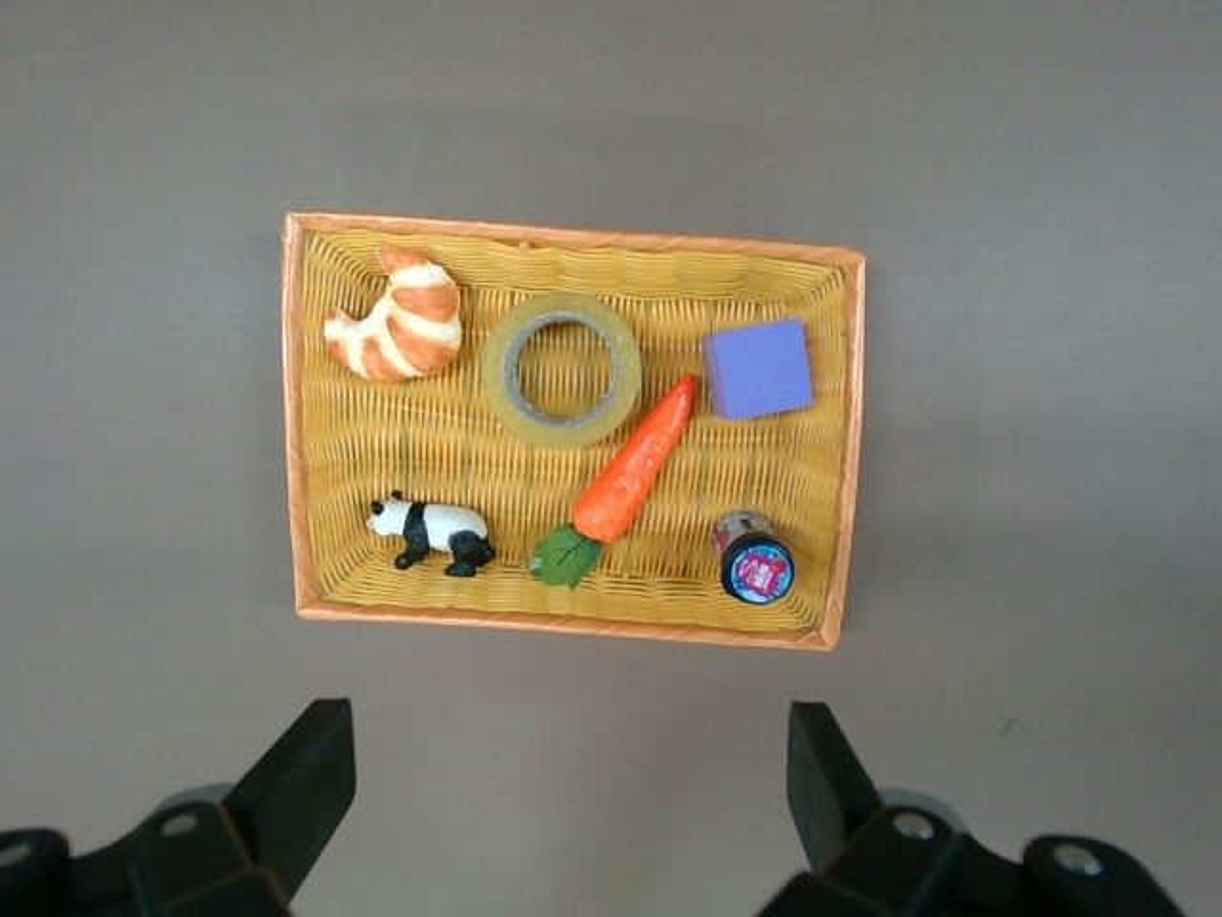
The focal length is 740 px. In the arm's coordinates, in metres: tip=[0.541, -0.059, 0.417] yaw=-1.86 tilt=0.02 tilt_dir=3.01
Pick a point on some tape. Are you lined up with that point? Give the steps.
Tape: at (506, 373)
Going straight down, the gripper lands at: (602, 494)
Offset right in the picture: about -0.066 m
Offset up in the picture: about 0.089 m
Picture right, in the arm's axes = (cos(yaw), sin(yaw)) = (cos(-1.86), sin(-1.86)) = (-0.285, -0.958)
Picture up, in the arm's axes = (-sin(yaw), cos(yaw)) = (0.958, -0.285)
Move = offset right * picture right + offset up * picture up = -0.066 * (-0.285, -0.958) + 0.089 * (0.958, -0.285) = (0.104, 0.038) m
Goal = tip + move = (0.541, -0.059) + (0.104, 0.038) = (0.645, -0.021) m
Distance to move = sqrt(0.104^2 + 0.038^2) = 0.111 m
Lined up (within 0.02 m)? 0.111 >= 0.02, so no
